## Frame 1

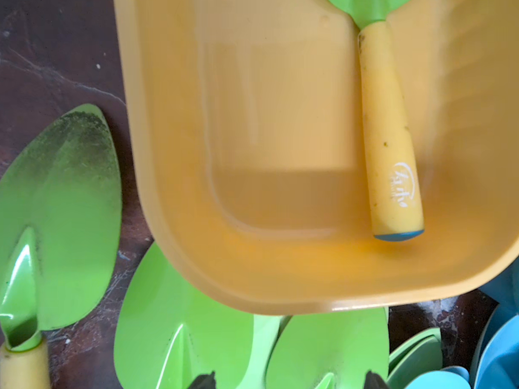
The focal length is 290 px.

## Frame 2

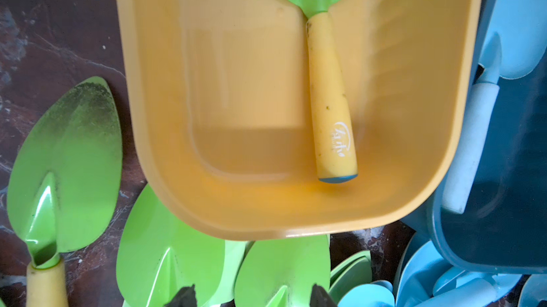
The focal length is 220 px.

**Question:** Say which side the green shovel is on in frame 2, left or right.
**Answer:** left

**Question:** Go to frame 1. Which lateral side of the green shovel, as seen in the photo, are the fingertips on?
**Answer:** right

